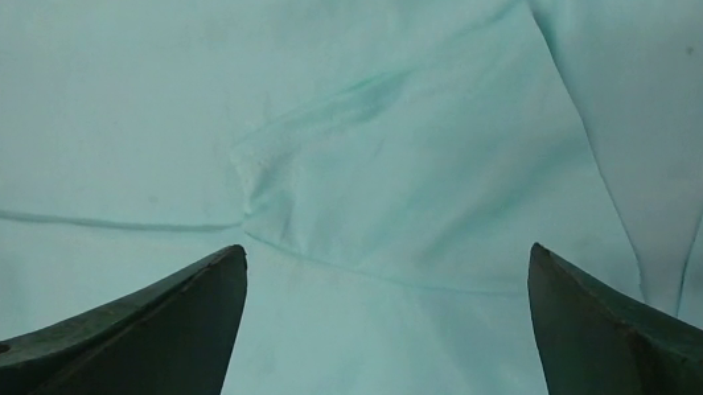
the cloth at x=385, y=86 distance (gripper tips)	0.127 m
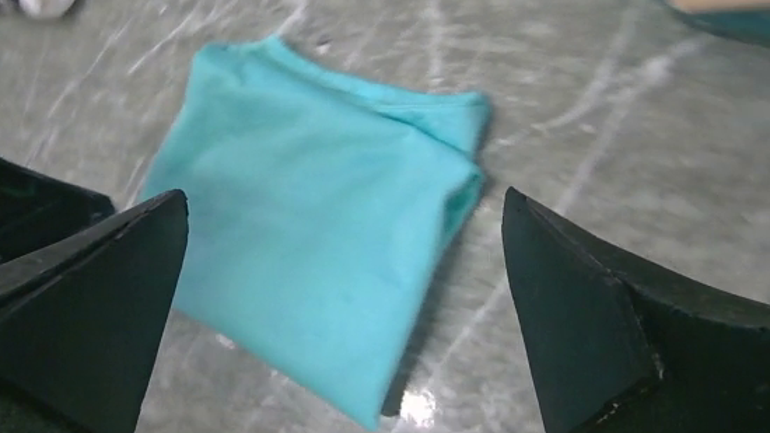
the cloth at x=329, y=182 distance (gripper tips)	0.229 m
